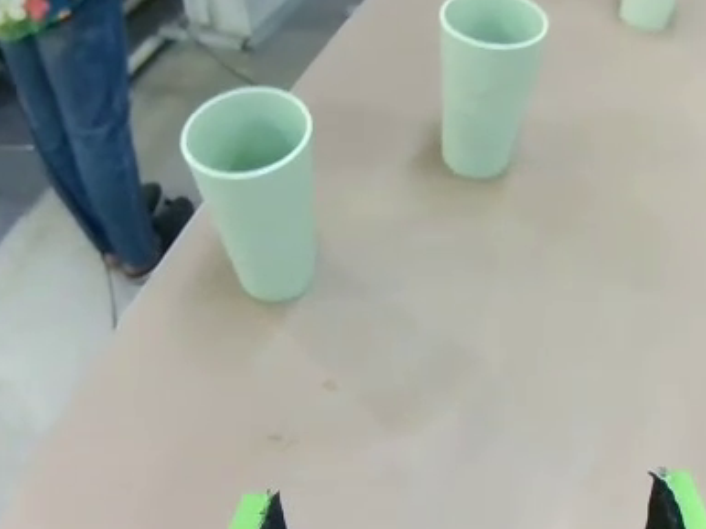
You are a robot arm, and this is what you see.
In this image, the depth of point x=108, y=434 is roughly 0.5 m.
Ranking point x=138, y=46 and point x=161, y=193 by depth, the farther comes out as point x=138, y=46.
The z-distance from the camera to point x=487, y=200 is 0.6 m.
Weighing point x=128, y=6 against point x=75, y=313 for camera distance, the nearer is point x=75, y=313.
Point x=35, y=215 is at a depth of 1.8 m.
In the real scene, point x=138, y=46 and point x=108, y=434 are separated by 2.1 m, point to point.
